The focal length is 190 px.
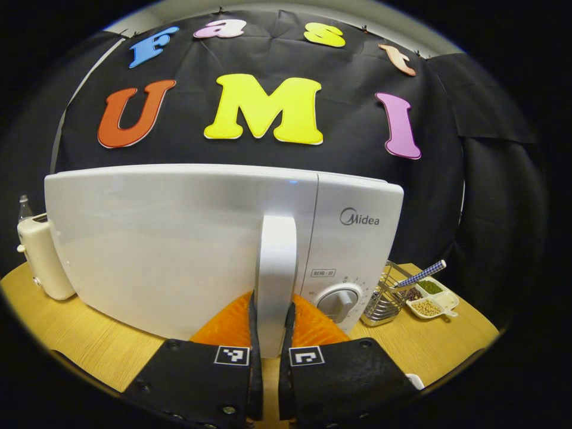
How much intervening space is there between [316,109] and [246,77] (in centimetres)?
26.1

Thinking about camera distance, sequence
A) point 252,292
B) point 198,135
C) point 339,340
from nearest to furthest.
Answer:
point 339,340, point 252,292, point 198,135

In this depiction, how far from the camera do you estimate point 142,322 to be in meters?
0.147

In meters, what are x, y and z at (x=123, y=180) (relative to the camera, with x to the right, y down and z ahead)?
(-0.132, -0.033, 0.111)

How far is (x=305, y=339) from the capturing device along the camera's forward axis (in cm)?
8.0

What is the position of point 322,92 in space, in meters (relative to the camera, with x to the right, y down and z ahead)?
(0.131, -0.463, 0.504)

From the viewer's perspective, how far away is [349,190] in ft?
0.417

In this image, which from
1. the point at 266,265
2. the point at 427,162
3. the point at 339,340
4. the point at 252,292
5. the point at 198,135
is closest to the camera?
the point at 339,340

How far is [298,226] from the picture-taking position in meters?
0.131

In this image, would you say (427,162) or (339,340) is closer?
(339,340)

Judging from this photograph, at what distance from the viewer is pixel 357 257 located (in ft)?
0.467

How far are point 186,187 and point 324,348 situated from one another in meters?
0.136

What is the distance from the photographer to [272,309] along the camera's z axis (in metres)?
0.112

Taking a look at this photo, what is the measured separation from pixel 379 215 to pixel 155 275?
19.7cm

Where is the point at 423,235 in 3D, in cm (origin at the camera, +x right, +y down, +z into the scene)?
(56.8, 9.1, 62.7)

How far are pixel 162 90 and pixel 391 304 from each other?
0.917 meters

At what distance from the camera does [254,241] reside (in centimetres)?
13.1

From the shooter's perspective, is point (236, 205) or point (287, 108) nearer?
point (236, 205)

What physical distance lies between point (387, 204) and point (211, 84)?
652 millimetres

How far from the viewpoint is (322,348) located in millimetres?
65

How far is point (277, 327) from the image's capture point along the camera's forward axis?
0.372 ft

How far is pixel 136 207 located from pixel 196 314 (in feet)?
0.416

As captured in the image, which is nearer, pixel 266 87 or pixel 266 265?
pixel 266 265
